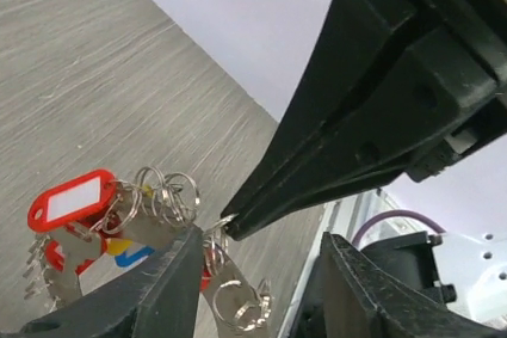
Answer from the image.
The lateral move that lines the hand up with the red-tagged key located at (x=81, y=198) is 8.0 cm to the left.
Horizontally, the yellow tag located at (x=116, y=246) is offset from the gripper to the left.
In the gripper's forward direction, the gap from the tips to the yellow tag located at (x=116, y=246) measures 3.3 cm.
